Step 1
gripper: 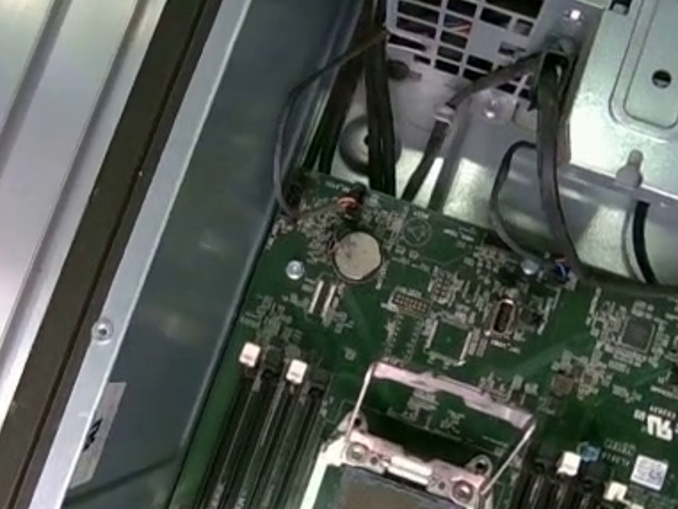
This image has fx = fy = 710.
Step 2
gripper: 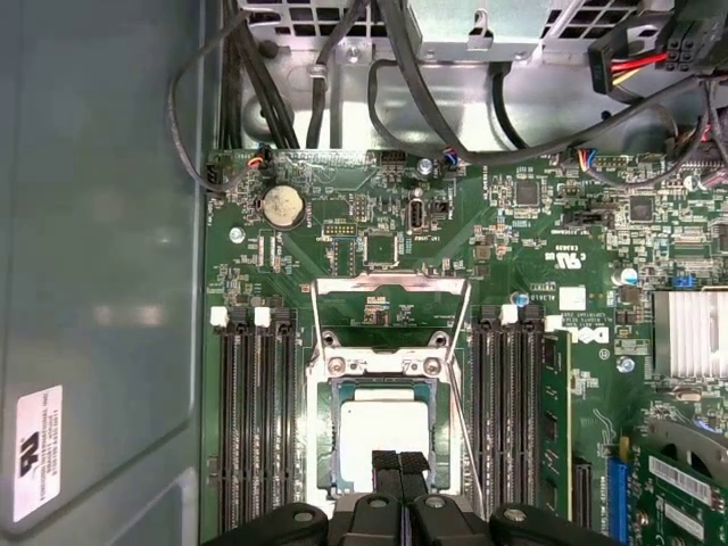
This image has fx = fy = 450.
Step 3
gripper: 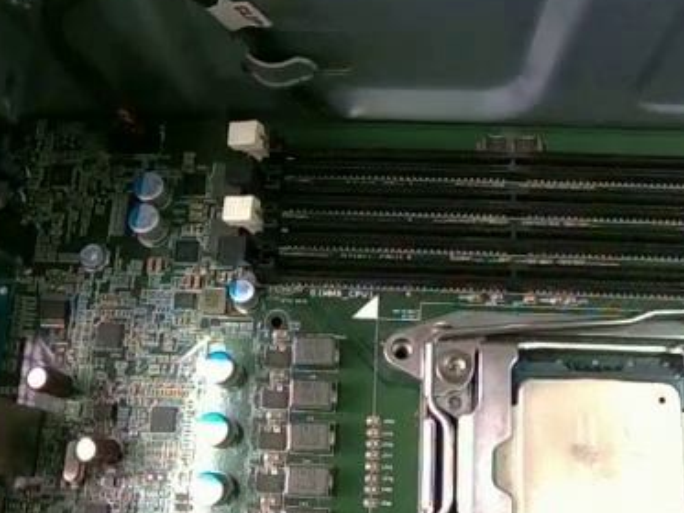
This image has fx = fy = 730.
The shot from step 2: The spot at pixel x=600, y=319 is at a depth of 22.4 centimeters.
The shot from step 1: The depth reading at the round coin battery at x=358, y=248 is 29.9 centimeters.
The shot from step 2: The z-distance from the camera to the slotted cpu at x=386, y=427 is 21.4 centimeters.
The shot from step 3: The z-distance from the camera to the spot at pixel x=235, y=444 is 17.6 centimeters.
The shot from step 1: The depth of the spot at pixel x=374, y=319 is 30.1 centimeters.
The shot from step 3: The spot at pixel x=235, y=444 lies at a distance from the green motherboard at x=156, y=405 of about 2.2 centimeters.
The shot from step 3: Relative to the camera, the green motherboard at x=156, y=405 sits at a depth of 18.0 centimeters.
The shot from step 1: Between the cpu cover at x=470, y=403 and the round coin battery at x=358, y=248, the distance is 8.1 centimeters.
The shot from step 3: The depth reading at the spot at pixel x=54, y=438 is 17.9 centimeters.
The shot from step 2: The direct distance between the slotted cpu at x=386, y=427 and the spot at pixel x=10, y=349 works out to 15.3 centimeters.
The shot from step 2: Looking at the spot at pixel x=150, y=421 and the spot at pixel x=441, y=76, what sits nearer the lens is the spot at pixel x=150, y=421.
